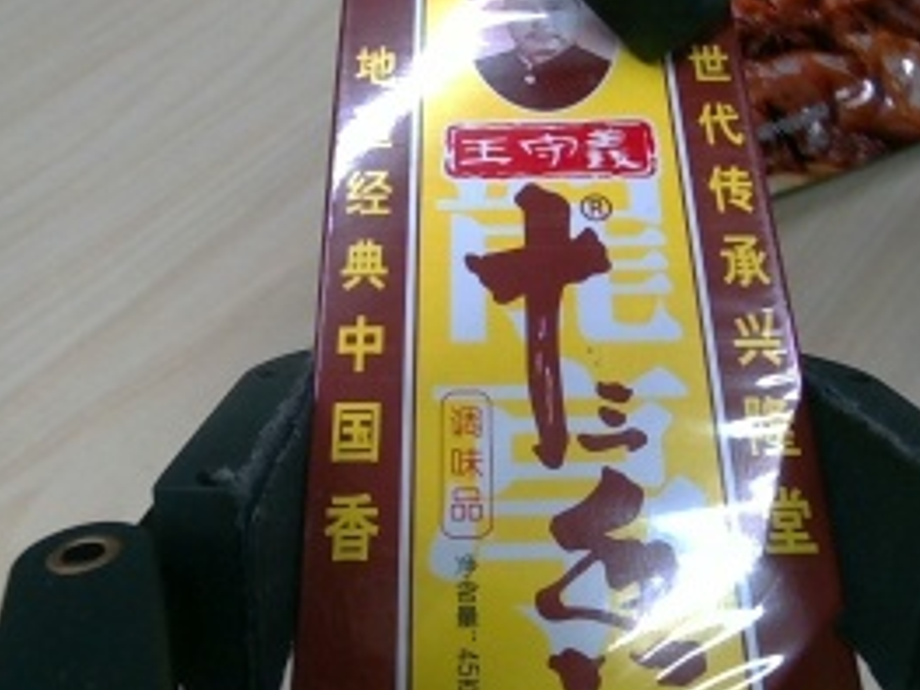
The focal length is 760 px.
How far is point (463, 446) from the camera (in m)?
0.08
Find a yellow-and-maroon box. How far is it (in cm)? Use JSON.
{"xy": [571, 565], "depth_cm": 7.4}
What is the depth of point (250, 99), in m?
0.26
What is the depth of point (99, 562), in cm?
6.0
